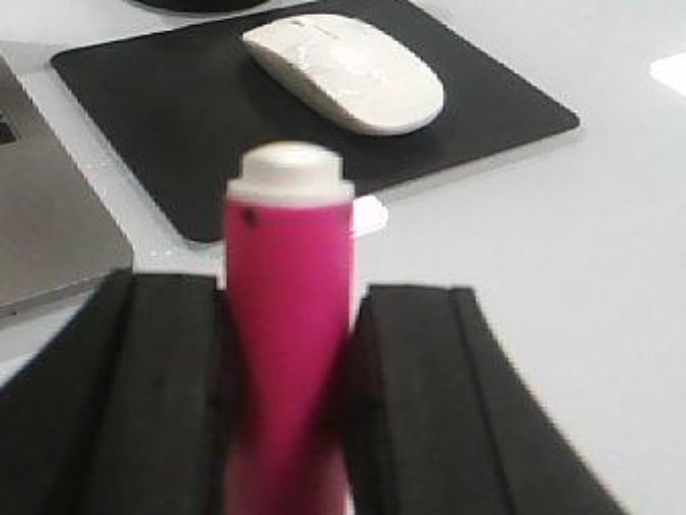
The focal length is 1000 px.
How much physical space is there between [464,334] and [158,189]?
31.4 cm

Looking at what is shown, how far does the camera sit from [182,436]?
0.088 metres

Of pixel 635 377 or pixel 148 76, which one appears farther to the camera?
pixel 148 76

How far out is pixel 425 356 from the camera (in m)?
0.100

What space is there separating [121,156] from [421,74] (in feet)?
0.469

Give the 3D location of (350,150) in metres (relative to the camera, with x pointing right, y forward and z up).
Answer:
(0.003, 0.440, 0.047)

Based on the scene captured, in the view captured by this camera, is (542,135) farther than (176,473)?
Yes

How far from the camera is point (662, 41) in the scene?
1.845 ft

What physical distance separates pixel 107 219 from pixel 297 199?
28.3cm

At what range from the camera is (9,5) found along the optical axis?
1.714 feet

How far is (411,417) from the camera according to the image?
0.298 ft

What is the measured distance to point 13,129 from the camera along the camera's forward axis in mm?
415

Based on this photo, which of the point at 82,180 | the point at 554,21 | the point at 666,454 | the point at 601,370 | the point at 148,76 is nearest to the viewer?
the point at 666,454

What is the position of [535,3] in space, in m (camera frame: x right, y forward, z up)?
(0.115, 0.589, 0.151)

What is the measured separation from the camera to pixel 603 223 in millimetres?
423

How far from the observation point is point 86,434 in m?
0.086

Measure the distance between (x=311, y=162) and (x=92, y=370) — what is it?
3.2cm

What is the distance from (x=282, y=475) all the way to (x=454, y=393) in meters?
0.029

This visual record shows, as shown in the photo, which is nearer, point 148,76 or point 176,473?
point 176,473

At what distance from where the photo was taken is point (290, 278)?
0.108 m

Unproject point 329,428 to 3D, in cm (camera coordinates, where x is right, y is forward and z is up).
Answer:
(-0.2, 11.5, -1.9)

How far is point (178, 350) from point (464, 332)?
0.096 feet

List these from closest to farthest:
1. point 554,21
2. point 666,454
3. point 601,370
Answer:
1. point 666,454
2. point 601,370
3. point 554,21
